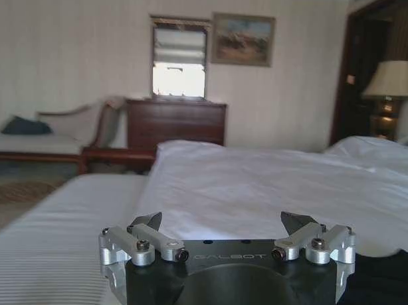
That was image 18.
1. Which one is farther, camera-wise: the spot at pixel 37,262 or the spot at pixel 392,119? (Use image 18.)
The spot at pixel 392,119.
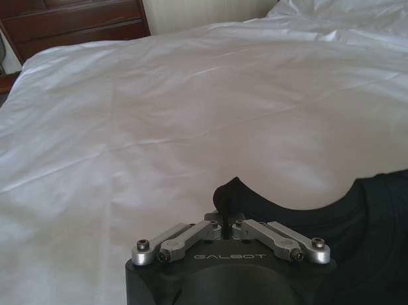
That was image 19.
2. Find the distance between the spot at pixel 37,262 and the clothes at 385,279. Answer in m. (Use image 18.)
0.78 metres.
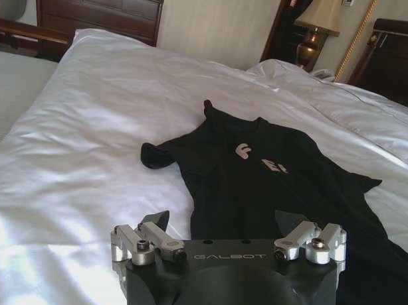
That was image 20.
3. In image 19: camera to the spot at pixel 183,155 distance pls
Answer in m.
0.40 metres.
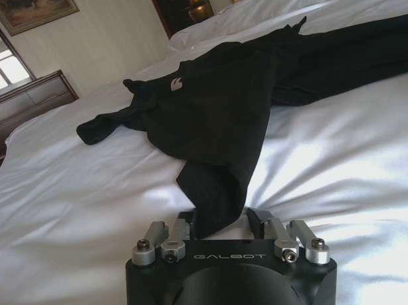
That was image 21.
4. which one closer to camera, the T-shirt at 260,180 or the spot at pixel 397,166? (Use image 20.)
The T-shirt at 260,180.
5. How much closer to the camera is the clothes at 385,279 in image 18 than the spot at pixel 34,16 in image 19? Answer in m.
1.75 metres.
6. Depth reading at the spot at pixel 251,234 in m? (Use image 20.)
0.36 metres.
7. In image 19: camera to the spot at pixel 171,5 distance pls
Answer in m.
2.78 metres.
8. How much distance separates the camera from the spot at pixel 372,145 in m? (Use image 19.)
0.37 metres.
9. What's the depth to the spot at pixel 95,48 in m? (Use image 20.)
1.14 metres.
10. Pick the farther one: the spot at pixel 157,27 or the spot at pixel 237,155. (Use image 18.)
The spot at pixel 157,27.
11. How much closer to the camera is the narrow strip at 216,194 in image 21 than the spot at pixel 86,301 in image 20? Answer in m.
0.04 metres.
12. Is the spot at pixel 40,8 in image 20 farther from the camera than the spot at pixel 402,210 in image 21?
Yep.
